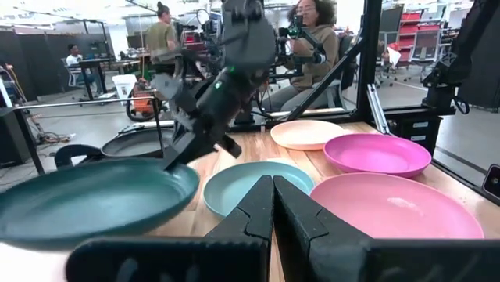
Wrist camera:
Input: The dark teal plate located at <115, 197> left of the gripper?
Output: Yep.
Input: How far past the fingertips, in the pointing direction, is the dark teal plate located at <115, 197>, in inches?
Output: Estimated 7.4 inches.
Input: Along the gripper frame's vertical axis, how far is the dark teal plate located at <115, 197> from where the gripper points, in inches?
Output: You'd move 4.9 inches down.
